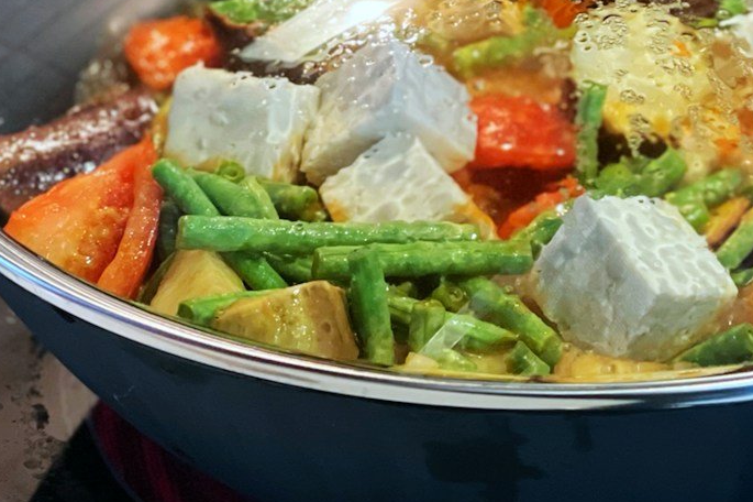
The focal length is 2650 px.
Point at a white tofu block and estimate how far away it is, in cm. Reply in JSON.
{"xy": [631, 277], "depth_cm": 49.1}
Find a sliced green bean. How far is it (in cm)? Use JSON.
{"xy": [310, 233], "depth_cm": 52.1}
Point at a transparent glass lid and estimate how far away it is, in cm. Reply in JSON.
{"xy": [682, 25], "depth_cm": 52.2}
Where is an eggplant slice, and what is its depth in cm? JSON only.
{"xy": [57, 149], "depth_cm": 57.1}
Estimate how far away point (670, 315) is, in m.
0.493
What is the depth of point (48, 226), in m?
0.530
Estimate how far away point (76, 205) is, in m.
0.534
